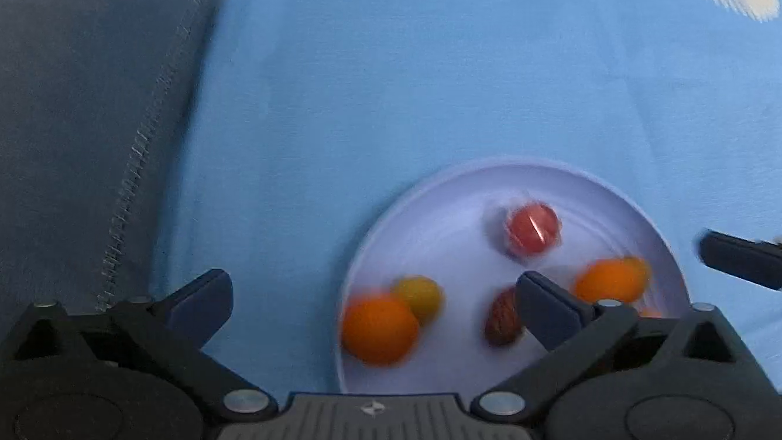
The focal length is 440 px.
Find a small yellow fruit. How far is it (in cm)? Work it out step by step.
Location: (421, 296)
Edges: (404, 277), (438, 315)
Span in pixels = √((438 − 404)² + (315 − 277)²) = 51 px
True span ≈ 2.6 cm
Distance from the camera = focal length × true span / span in pixels = 440 × 2.6 / 51 = 22.4 cm
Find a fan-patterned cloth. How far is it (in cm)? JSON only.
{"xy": [449, 71], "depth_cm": 31.4}
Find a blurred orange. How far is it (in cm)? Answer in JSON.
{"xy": [381, 328], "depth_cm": 18.8}
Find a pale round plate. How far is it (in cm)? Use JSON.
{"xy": [507, 169], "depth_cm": 24.0}
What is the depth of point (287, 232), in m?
0.25
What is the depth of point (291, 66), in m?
0.32
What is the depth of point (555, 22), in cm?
34.0
